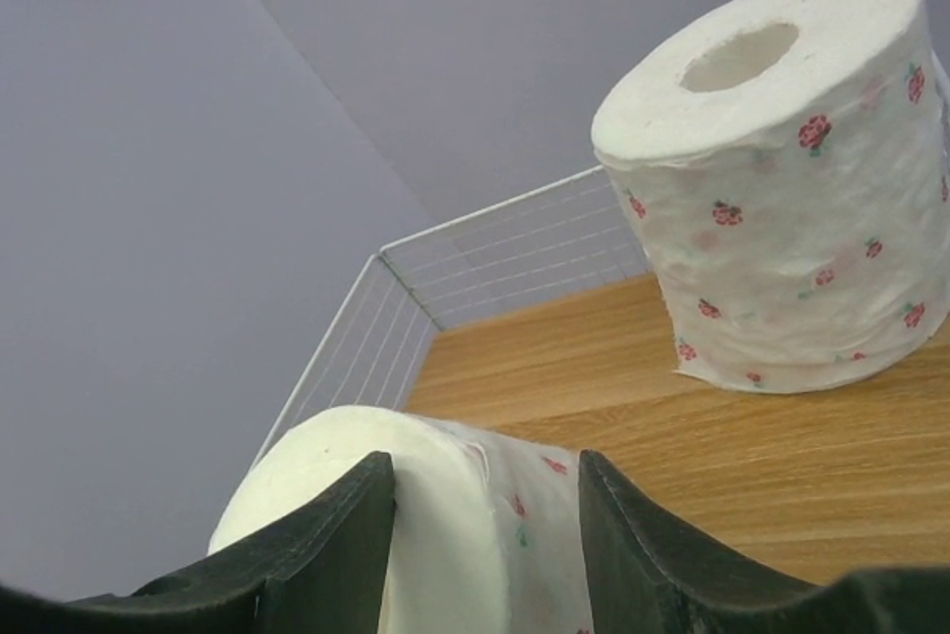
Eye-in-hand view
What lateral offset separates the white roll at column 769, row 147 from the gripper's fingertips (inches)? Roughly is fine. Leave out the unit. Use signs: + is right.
+3
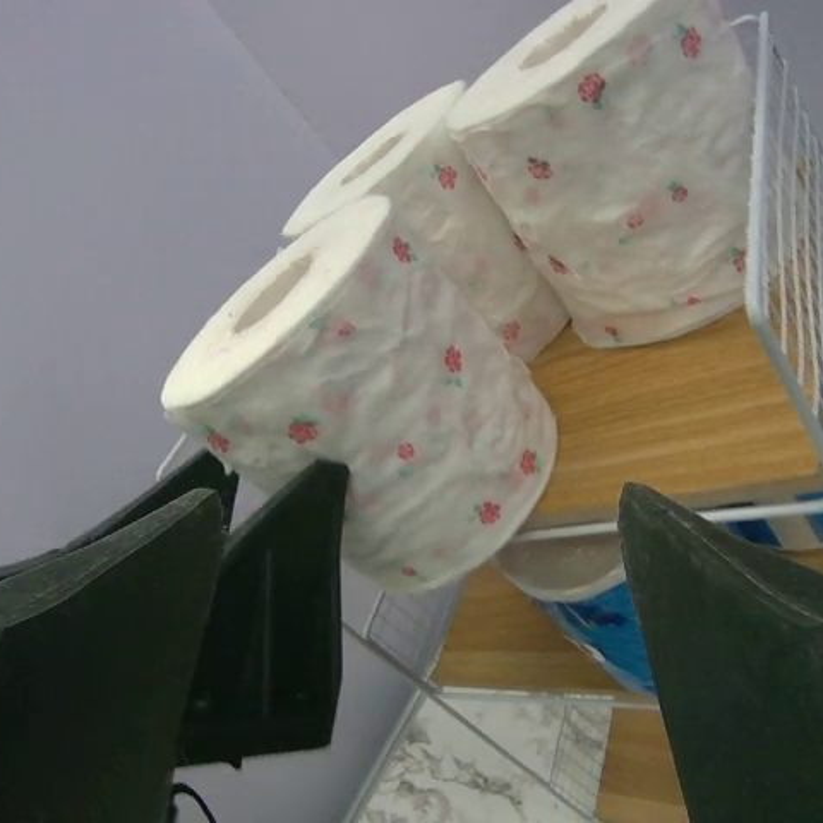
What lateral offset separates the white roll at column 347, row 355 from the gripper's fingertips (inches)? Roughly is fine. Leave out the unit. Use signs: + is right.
-1
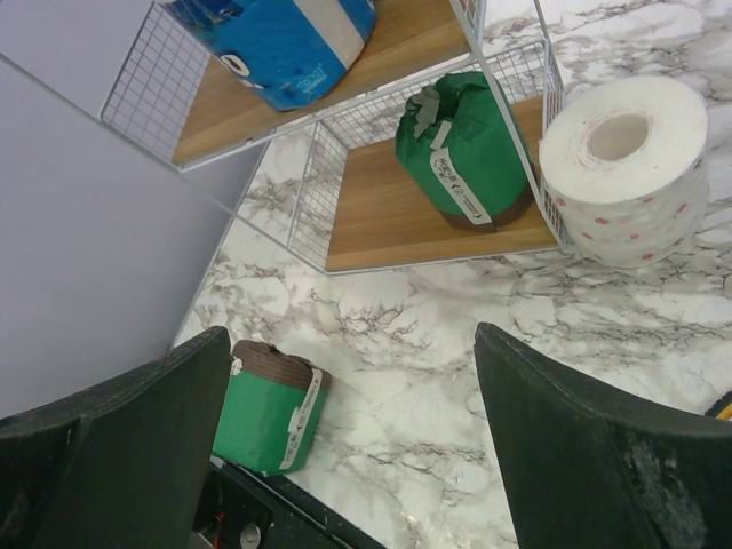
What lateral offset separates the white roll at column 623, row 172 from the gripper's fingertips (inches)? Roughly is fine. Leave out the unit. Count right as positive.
+7
